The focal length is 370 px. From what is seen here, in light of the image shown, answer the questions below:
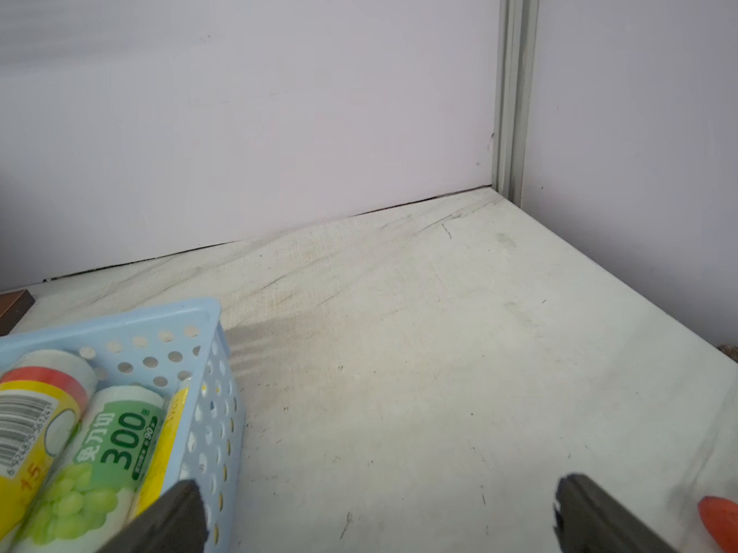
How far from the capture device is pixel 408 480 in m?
0.205

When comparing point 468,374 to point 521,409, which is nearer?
point 521,409

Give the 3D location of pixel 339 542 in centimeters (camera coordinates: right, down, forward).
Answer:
(-1.5, 12.6, 18.3)

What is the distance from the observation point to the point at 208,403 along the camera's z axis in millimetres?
184

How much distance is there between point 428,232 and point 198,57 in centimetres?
29.8

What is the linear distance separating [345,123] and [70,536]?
41.1 cm

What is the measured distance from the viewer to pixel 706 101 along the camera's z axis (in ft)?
0.858

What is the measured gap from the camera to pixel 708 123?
26.3 centimetres

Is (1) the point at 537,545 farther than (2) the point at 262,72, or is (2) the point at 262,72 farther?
(2) the point at 262,72

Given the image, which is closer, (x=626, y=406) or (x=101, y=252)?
(x=626, y=406)

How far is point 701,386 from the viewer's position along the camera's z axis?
23.0 centimetres

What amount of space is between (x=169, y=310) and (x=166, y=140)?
267 mm

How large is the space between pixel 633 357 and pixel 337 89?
38.0 cm

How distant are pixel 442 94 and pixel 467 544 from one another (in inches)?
17.31

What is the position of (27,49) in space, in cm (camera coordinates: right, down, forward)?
(-31.7, -19.6, 35.4)

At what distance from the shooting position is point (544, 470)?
19.9cm

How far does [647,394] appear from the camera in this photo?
0.231m

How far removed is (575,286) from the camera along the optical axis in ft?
1.080

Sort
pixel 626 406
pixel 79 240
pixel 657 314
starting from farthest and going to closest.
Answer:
1. pixel 79 240
2. pixel 657 314
3. pixel 626 406

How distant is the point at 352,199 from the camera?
49.3 cm

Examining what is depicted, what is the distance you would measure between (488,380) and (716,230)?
7.91 inches

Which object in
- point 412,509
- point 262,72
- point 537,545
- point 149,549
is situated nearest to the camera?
point 149,549

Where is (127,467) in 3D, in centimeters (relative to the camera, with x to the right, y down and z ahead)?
(-12.4, 9.2, 19.1)
